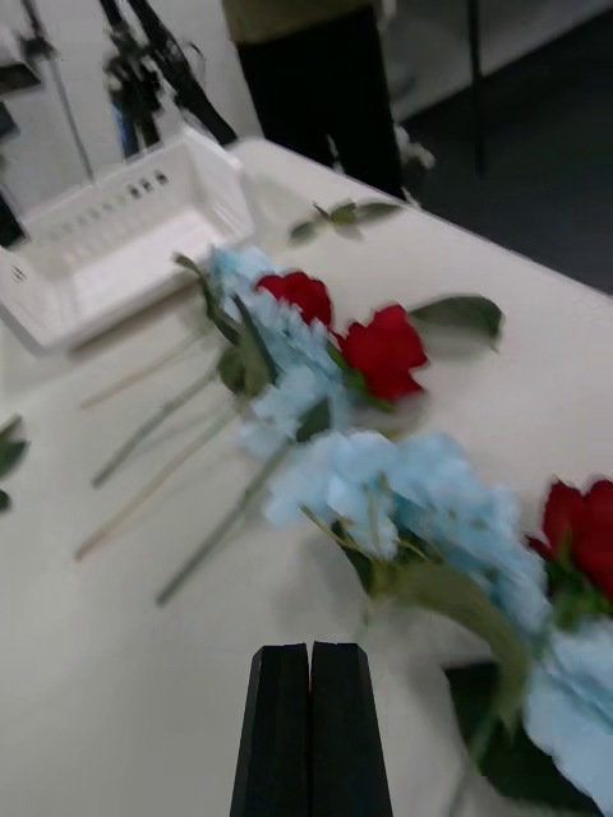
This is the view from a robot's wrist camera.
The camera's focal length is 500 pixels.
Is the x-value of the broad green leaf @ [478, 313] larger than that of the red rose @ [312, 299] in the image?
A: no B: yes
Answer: B
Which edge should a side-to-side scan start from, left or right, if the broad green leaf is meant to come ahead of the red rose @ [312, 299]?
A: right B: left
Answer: A
